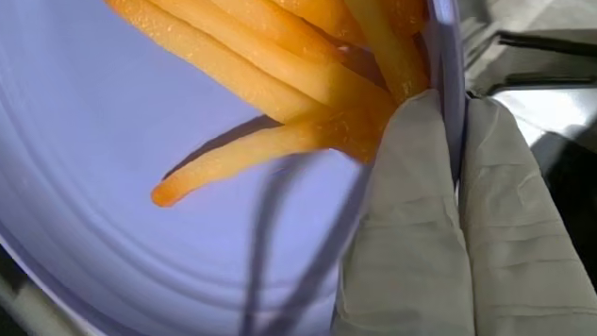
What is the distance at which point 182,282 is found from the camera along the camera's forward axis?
0.670 feet

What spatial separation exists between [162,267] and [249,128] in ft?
0.191

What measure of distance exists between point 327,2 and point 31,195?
0.128 m

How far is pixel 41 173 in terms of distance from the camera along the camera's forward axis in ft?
0.727

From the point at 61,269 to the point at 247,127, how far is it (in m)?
0.081

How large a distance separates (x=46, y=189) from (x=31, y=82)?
36mm

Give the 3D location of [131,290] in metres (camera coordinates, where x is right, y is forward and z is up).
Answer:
(-0.053, 0.210, -0.040)

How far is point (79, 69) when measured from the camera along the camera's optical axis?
0.694 ft

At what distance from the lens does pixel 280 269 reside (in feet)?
0.612

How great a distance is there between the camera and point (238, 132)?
186 millimetres

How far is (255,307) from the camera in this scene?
0.192m

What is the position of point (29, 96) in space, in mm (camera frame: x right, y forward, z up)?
(-89, 220, 24)

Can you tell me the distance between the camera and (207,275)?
20.1 cm

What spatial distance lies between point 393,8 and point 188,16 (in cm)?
6.2

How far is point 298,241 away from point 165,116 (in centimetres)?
5.9

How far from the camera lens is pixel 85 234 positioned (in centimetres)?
21.6

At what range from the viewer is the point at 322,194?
0.173 m

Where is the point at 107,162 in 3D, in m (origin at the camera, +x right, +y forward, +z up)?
(-0.062, 0.215, 0.002)
